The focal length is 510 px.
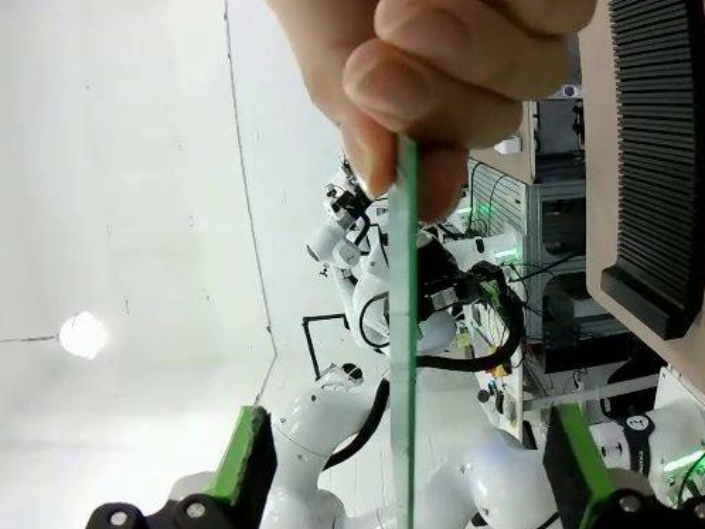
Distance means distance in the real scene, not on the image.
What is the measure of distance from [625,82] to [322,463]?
70.2 cm

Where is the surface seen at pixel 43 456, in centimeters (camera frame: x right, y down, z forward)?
(-270.6, 162.6, 363.5)

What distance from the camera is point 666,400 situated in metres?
0.74

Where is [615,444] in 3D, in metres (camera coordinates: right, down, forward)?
(0.394, 0.274, 0.667)

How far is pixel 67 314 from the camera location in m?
5.16

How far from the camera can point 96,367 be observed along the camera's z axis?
5431 millimetres

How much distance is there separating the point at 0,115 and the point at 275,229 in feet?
10.83

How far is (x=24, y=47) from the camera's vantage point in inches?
171.13

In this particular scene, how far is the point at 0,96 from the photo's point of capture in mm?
4310

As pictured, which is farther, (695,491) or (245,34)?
(245,34)

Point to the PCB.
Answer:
(407, 347)

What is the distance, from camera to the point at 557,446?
0.13 meters

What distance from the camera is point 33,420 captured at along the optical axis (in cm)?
422.9

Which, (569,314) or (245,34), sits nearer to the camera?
(569,314)

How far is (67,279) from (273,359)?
250.6 cm

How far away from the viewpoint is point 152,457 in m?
3.72

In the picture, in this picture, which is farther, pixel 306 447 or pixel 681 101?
pixel 306 447

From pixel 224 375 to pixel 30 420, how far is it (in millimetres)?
2159
